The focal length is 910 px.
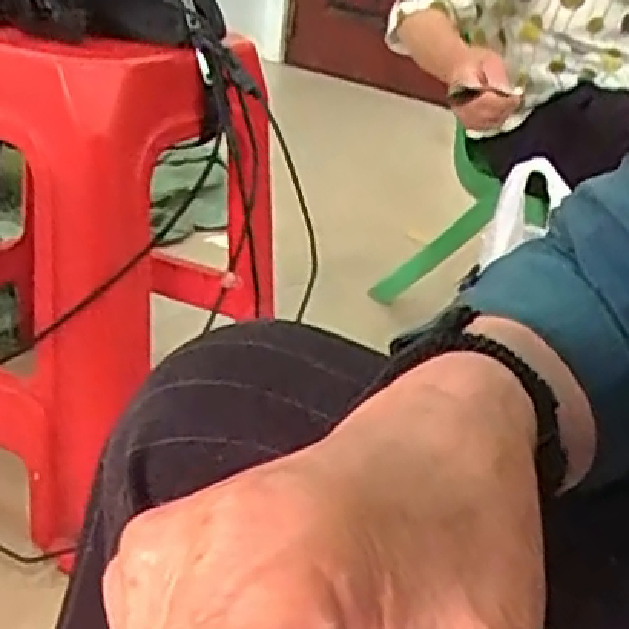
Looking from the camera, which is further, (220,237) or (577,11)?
(220,237)

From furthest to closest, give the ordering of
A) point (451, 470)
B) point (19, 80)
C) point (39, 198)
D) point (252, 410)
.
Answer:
point (39, 198), point (19, 80), point (252, 410), point (451, 470)

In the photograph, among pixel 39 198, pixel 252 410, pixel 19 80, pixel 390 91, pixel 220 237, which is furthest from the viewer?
pixel 390 91

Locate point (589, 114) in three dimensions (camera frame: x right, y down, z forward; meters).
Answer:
(0.350, -0.255, 1.161)

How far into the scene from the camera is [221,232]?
1660mm

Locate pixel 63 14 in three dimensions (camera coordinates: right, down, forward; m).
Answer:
(-0.222, -0.265, 0.800)

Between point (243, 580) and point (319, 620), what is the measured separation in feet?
0.041

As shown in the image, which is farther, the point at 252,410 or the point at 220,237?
the point at 220,237

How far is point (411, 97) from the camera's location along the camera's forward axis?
236.7cm

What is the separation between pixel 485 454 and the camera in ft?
0.579

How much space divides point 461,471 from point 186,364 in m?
0.199

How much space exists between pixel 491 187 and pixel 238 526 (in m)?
1.249

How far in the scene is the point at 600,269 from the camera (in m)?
0.312

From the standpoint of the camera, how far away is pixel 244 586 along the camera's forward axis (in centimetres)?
12.9

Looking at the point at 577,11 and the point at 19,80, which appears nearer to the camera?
the point at 19,80

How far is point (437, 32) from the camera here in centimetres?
113.0

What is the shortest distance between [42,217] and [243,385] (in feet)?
2.008

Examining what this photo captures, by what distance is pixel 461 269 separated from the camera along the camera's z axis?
1420 mm

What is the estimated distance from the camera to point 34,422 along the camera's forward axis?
0.872 metres

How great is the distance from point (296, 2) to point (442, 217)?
91.7cm

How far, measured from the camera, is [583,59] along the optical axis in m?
1.178

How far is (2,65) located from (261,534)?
0.761m

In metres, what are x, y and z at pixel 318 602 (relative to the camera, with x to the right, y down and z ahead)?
(0.001, 0.041, 0.131)
